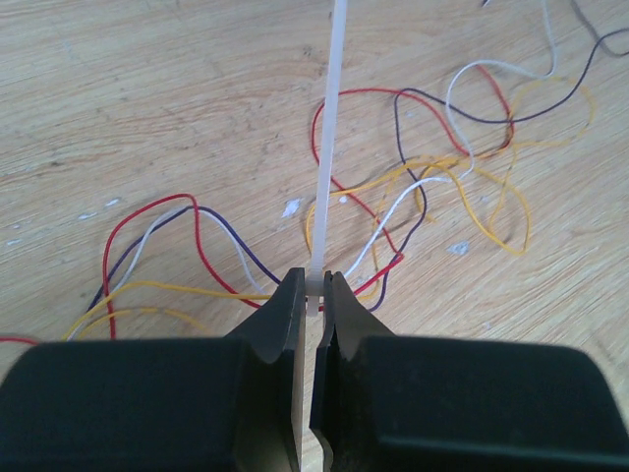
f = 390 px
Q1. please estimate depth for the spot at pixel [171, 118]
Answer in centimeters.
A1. 25.0 cm

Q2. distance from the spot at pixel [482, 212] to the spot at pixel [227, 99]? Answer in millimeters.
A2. 195 mm

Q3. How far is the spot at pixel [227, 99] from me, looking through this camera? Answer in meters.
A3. 0.263 m

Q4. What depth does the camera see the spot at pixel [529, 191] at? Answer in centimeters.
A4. 28.8 cm

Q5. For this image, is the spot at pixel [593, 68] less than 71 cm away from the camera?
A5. Yes

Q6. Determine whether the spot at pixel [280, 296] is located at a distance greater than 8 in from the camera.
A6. No

